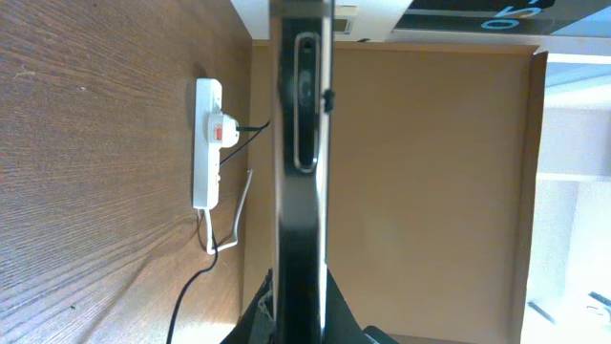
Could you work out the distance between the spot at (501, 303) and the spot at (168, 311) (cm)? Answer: Just about 85.8 centimeters.
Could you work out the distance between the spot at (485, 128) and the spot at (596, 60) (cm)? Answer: Just about 46.5 centimeters.
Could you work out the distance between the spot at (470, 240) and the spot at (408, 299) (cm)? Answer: Just about 23.5 centimeters.
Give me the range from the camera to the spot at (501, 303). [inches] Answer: About 33.2 inches from the camera.
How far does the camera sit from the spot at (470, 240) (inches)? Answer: Depth: 33.1 inches.
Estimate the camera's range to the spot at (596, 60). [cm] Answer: That's 93.1 centimeters.
